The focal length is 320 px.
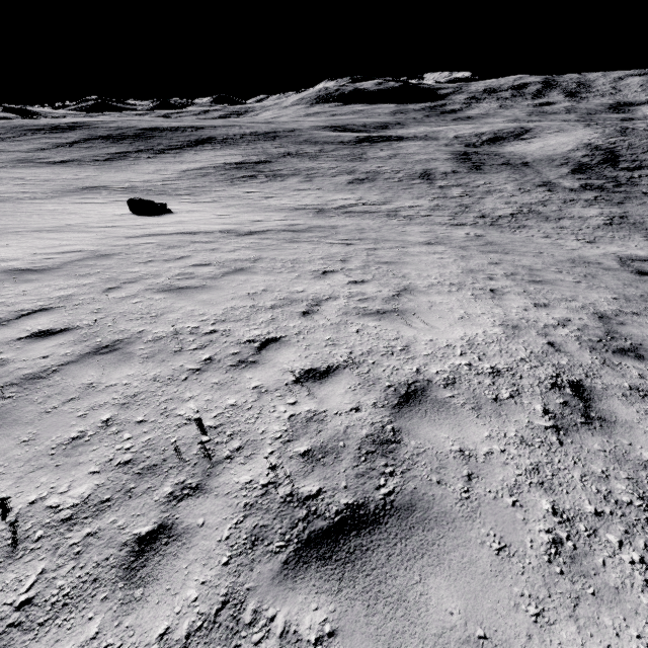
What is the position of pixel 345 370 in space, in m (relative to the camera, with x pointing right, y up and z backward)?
(0.28, -0.60, -4.21)

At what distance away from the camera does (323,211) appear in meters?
20.7

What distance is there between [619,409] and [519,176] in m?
39.8

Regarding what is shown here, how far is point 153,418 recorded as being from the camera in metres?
3.32

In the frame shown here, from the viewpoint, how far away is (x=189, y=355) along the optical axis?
4387 mm

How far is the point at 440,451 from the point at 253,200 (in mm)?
23955

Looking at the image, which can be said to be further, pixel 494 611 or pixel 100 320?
pixel 100 320

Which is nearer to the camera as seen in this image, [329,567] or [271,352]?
[329,567]

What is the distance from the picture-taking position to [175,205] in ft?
68.9

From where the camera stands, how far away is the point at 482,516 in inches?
99.0

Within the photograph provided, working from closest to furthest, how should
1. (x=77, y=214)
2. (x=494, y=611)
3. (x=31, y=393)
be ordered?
(x=494, y=611), (x=31, y=393), (x=77, y=214)

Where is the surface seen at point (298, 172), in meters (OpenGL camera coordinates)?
(-2.98, 17.45, -37.34)

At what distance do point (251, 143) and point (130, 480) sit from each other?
63546 millimetres

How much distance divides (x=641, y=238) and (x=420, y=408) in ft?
77.8

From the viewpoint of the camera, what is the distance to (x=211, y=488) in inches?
104

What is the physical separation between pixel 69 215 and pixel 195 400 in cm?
1744

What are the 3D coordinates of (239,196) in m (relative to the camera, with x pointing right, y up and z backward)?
(-6.58, 9.90, -25.23)

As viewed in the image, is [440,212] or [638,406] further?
[440,212]

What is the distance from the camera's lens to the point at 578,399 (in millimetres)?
3895

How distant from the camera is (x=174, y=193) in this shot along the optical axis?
25.9 m

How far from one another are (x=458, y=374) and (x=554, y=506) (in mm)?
1802

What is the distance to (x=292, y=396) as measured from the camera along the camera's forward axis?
371cm

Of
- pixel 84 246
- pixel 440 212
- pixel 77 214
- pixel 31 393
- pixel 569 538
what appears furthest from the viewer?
pixel 440 212
